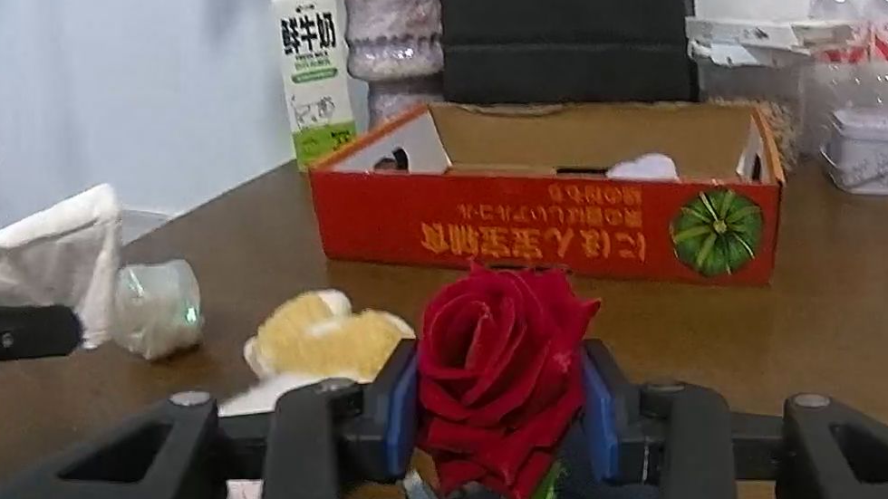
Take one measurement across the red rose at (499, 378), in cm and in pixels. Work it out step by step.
Actual size ≈ 4.5 cm
Opposite edges: (482, 487), (517, 269)
Size in the image = √((517 - 482)² + (487 - 269)²) = 221 px
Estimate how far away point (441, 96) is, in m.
0.75
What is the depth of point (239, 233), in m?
0.57
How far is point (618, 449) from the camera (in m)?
0.10
